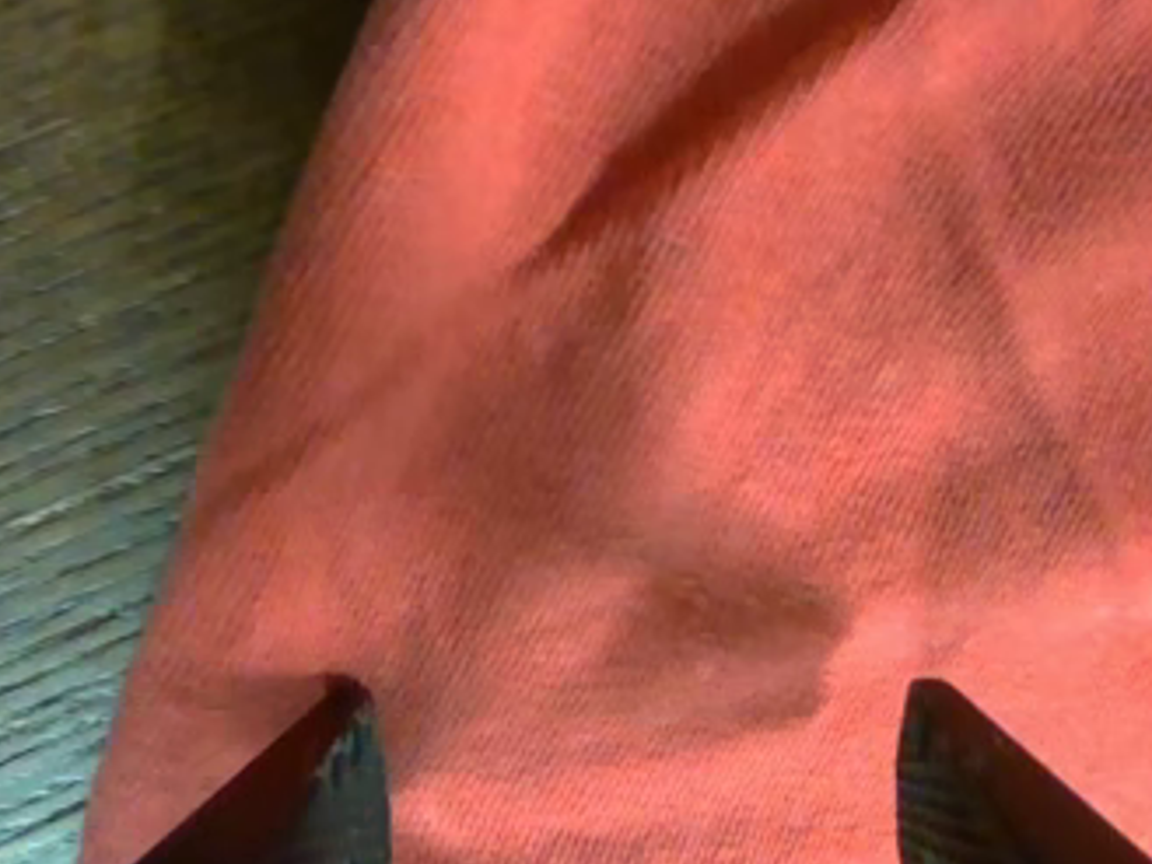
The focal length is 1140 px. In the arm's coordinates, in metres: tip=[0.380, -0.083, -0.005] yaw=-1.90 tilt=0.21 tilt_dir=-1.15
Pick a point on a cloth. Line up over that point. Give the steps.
Cloth: at (996, 236)
Going straight down, the gripper lands at: (624, 695)
Offset right in the image: about 0.031 m
Offset up in the image: about 0.041 m
Image right, in the arm's axes = (cos(yaw), sin(yaw)) = (cos(-1.90), sin(-1.90)) = (-0.323, -0.946)
Image up, in the arm's axes = (-sin(yaw), cos(yaw)) = (0.946, -0.323)
Move = offset right * image right + offset up * image up = 0.031 * (-0.323, -0.946) + 0.041 * (0.946, -0.323) = (0.029, -0.043) m
Goal = tip + move = (0.380, -0.083) + (0.029, -0.043) = (0.409, -0.126) m
Length of the move = sqrt(0.029^2 + (-0.043)^2) = 0.052 m
Lined up before moving (within 0.02 m)? 0.052 >= 0.02, so no
